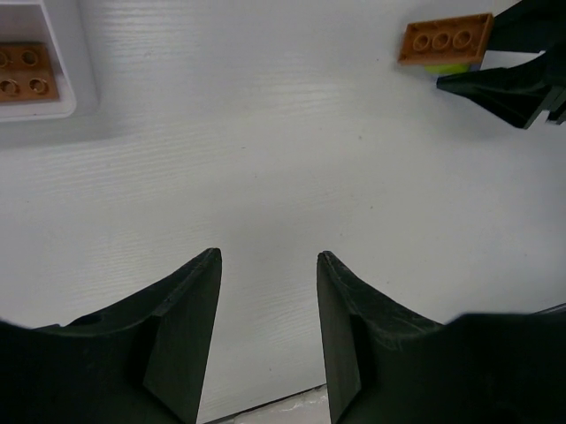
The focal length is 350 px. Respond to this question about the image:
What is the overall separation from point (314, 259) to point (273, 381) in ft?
0.456

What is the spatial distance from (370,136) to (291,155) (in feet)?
0.252

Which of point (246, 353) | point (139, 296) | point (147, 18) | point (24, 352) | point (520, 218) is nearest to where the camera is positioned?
point (24, 352)

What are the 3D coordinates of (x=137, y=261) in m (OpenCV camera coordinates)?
(-0.116, 0.036, 0.281)

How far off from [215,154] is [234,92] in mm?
50

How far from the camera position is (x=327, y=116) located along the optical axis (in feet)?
0.963

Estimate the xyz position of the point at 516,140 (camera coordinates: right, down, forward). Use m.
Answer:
(0.250, -0.081, 0.361)

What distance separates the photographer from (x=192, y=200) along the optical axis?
28.1 centimetres

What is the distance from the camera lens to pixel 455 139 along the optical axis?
338mm

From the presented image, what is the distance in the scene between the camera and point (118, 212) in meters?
0.266

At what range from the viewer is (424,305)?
389 millimetres

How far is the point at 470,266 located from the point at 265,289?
0.797ft

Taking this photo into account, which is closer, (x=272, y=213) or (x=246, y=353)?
(x=272, y=213)

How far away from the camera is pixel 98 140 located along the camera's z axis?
249 mm

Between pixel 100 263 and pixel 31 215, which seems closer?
pixel 31 215

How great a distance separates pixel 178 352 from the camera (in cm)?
9.1

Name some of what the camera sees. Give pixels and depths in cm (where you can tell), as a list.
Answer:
- white tray [66,79]
- brown-orange brick [22,72]: 21.2 cm

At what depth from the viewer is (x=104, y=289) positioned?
11.03 inches
